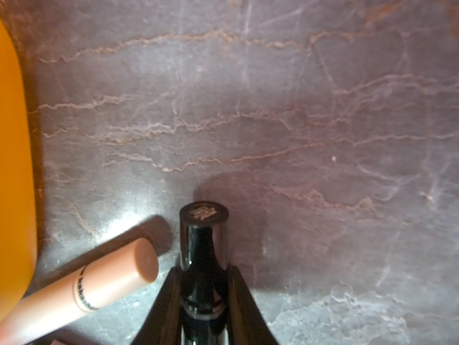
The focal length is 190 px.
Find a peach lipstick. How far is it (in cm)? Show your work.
Location: (98, 286)
Edges: (60, 279), (79, 318)
Span in the image = sqrt((79 - 60)**2 + (318 - 279)**2) = 43 px
Physical span ~ 1.8 cm
Distance from the camera = focal length * physical span / span in the image = 190 * 1.8 / 43 = 8.0 cm
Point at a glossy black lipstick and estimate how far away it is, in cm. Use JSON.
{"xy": [203, 238], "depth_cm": 7.1}
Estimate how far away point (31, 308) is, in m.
0.089
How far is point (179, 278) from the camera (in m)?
0.086
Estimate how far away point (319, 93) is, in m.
0.078
